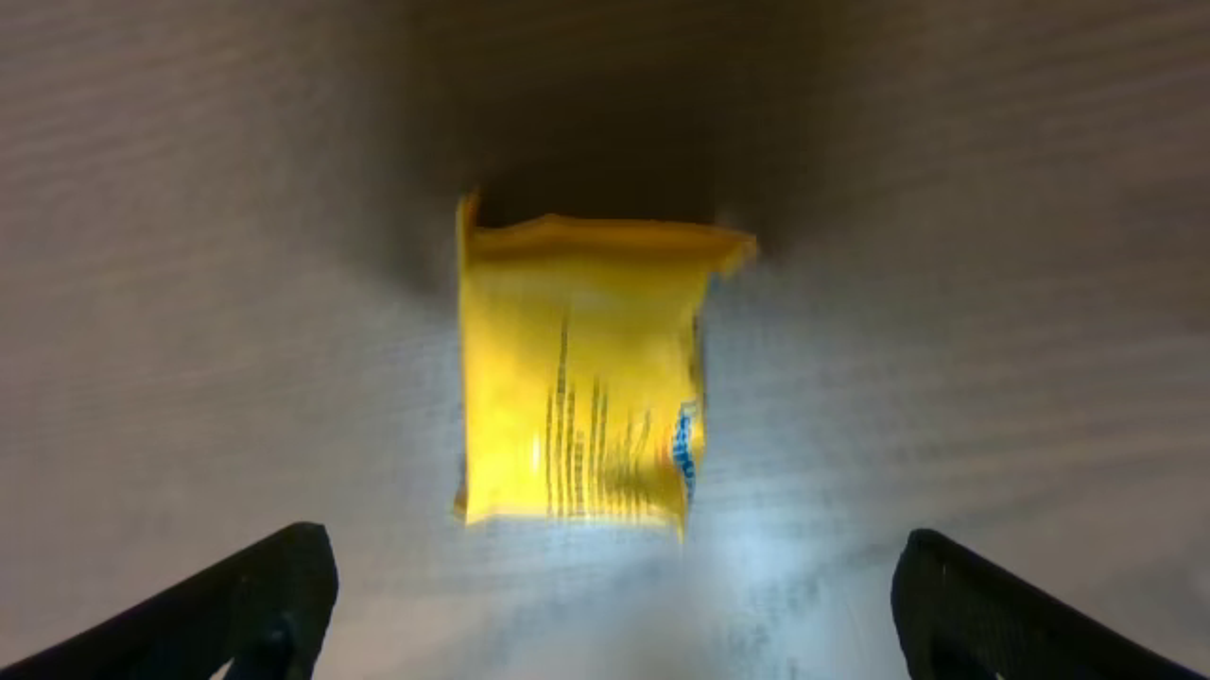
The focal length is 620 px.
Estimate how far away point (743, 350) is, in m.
0.144
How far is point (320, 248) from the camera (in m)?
0.140
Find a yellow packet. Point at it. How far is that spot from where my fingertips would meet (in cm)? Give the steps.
Where the fingertips would meet: pixel (604, 558), depth ≈ 9.5 cm
Yellow packet: pixel (581, 289), depth ≈ 11.6 cm
Forward = object depth − fingertip depth = 11.6 − 9.5 = 2.1 cm
Right of the fingertips ≈ -0.4 cm
Down from the fingertips ≈ -4.3 cm
Total distance = √(forward² + right² + down²) = √(2.1² + (-0.4)² + (-4.3)²) = 4.8 cm
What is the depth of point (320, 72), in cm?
12.8
